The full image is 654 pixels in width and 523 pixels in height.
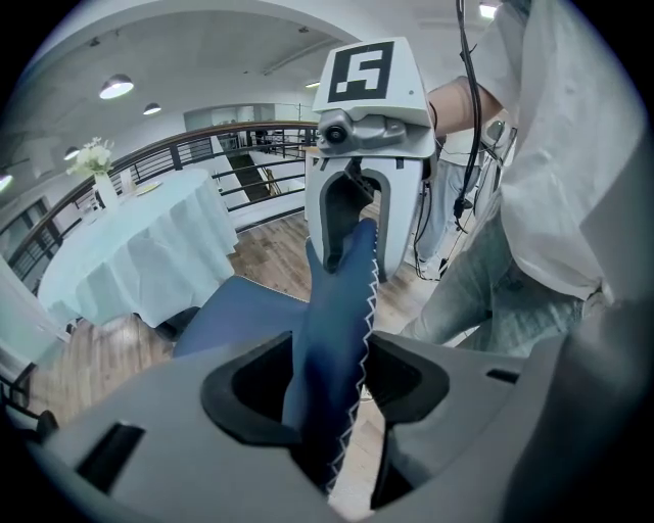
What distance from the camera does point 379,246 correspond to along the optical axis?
0.376ft

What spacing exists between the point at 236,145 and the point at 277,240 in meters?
7.828

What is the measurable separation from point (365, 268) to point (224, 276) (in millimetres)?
732

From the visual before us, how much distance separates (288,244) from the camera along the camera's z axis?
55.14 inches

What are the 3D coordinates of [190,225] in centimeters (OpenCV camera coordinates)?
(-45.4, -11.3, 41.6)

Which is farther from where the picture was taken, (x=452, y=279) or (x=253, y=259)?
(x=253, y=259)

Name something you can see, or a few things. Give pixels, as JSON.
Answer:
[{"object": "backrest", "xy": [337, 306]}]

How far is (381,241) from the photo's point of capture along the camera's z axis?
0.113 metres

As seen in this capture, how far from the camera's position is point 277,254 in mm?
1294

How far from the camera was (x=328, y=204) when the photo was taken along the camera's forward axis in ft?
0.478

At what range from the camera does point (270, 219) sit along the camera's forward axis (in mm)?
1611

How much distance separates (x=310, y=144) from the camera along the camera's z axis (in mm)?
1493

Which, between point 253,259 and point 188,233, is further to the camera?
point 253,259

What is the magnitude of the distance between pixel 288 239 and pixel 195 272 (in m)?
1.028

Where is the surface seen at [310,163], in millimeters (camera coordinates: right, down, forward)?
(-143, -892, 1313)

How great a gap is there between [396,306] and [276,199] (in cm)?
162.6

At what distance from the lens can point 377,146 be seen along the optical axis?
0.346 ft

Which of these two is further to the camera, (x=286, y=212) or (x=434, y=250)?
(x=286, y=212)
